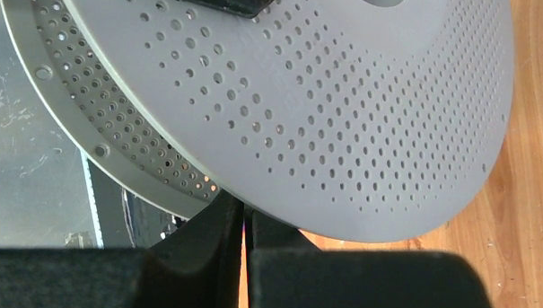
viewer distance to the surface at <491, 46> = 6.2 inches
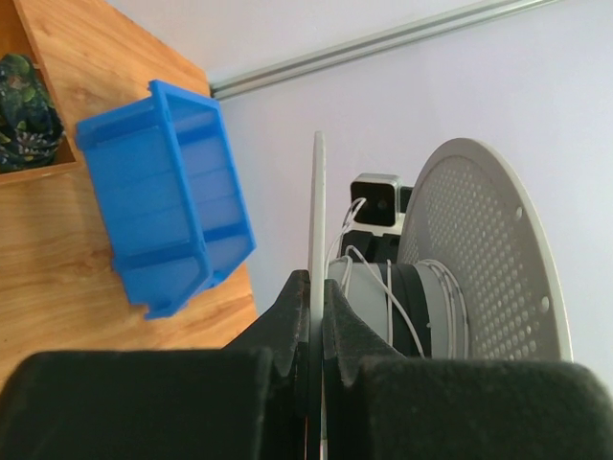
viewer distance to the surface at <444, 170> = 7.5 inches
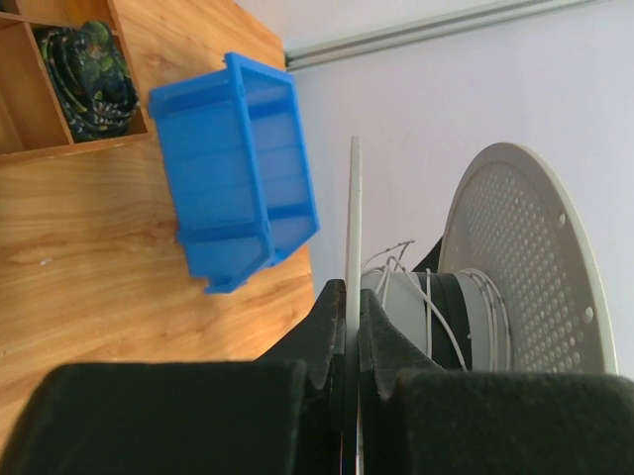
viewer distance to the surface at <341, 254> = 35.4 inches
